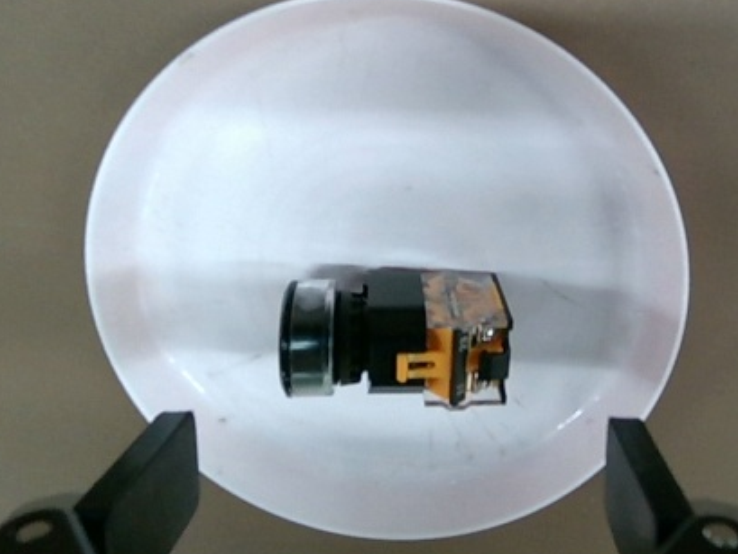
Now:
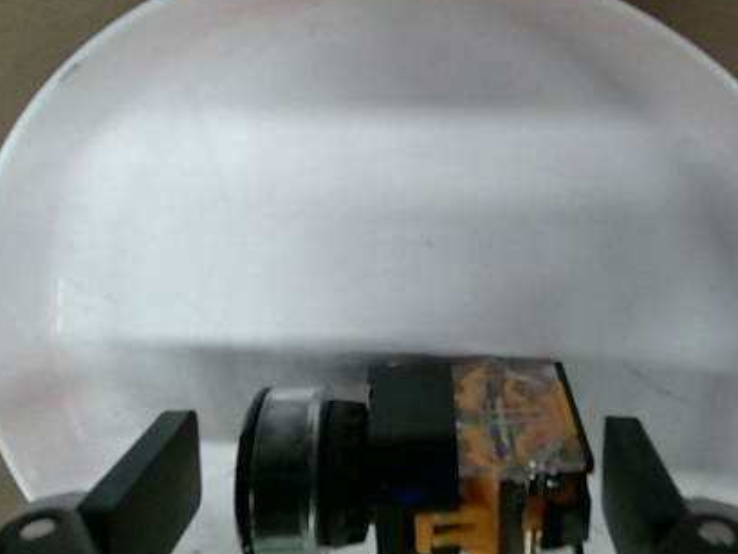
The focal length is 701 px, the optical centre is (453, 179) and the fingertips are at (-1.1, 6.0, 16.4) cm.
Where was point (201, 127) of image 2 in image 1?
[258, 102]
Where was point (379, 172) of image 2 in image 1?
[378, 138]
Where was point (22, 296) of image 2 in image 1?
[122, 214]
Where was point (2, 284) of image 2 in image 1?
[112, 204]
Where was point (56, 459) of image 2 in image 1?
[129, 325]
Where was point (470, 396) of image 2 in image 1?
[433, 289]
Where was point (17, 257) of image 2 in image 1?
[123, 187]
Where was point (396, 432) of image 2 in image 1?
[386, 304]
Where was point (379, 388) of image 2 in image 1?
[373, 282]
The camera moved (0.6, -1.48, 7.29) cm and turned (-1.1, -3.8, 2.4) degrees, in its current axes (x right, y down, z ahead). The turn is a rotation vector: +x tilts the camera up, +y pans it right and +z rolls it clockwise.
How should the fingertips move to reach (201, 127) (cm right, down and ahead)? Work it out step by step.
Same point in image 1: (258, 102)
Lens distortion: small
Corrected for the turn = (258, 102) rotated by (1.1, 3.8, -2.4) degrees = (304, 97)
Disparity in x = 304 − 201 = 103 px
Pixels from centre = 304 − 453 = -149 px
Depth = (focal length × move right − pixels from centre × move ahead) ÷ disparity = (701 × 0.6 − (-149) × 7.29) ÷ 103 = (420.6 − (-1086.21)) ÷ 103 = 1506.81 ÷ 103 = 14.6 cm
Right of the camera = (x − centre x) × depth ÷ focal length = (201 − 453) × 14.6 ÷ 701 = -5.2 cm
Down from the camera = (y − centre y) × depth ÷ focal length = (127 − 179) × 14.6 ÷ 701 = -1.1 cm
Offset = (right, down, depth) − fingertips = (-5.2, -1.1, 14.6) − (-1.1, 6.0, 16.4) = (-4.1, -7.1, -1.8) cm
If I closed now, would that point be between the fingertips? no
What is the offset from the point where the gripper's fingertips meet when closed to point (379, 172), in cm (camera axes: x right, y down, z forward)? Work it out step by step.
Same point in image 1: (378, 138)
Lens distortion: small
Corrected for the turn = (378, 138) rotated by (1.1, 3.8, -2.4) degrees = (423, 127)
Disparity in y = 127 − 172 = -45 px
Pixels from centre = 127 − 179 = -52 px
Depth = (focal length × move down − pixels from centre × move ahead) ÷ disparity = (701 × (-1.48) − (-52) × 7.29) ÷ (-45) = (-1037.48 − (-379.08)) ÷ (-45) = -658.4 ÷ (-45) = 14.6 cm
Right of the camera = (x − centre x) × depth ÷ focal length = (379 − 453) × 14.6 ÷ 701 = -1.5 cm
Down from the camera = (y − centre y) × depth ÷ focal length = (172 − 179) × 14.6 ÷ 701 = -0.1 cm
Offset = (right, down, depth) − fingertips = (-1.5, -0.1, 14.6) − (-1.1, 6.0, 16.4) = (-0.4, -6.1, -1.8) cm
If I closed now, would that point be between the fingertips? no
